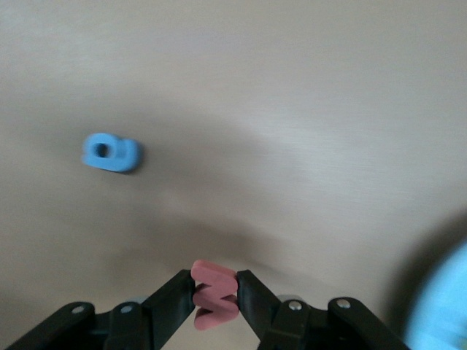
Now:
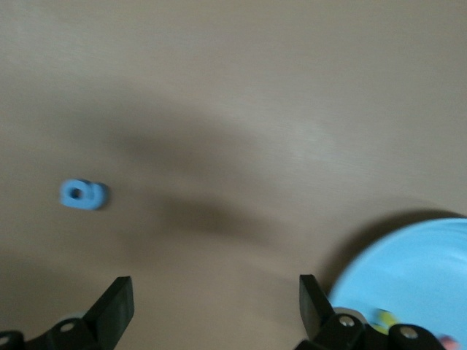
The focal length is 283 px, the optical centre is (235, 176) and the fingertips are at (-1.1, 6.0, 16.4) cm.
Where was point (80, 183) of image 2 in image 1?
[109, 138]
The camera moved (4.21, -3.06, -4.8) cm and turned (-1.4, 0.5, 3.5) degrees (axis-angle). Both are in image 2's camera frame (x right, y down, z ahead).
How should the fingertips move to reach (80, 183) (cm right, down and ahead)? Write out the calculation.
Same point in image 1: (109, 138)
Lens distortion: small
Without the rotation = (109, 138) rotated by (1.4, -0.5, -3.5) degrees = (103, 139)
Shift in y = 139 − 183 = -44 px
Pixels from centre = 139 − 176 = -37 px
Depth = (focal length × move down − pixels from centre × move ahead) / shift = (283 × (-3.06) − (-37) × (-4.8)) / (-44) = (-865.98 − 177.6) / (-44) = -1043.58 / (-44) = 23.7 cm
Right of the camera = (x − centre x) × depth / focal length = (80 − 235) × 23.7 / 283 = -13.0 cm
Down from the camera = (y − centre y) × depth / focal length = (183 − 176) × 23.7 / 283 = 0.6 cm
From the fingertips = (right, down, depth) − fingertips = (-13.0, 0.6, 23.7) − (-1.1, 6.0, 16.4) = (-11.9, -5.4, 7.3) cm
Between the fingers? no
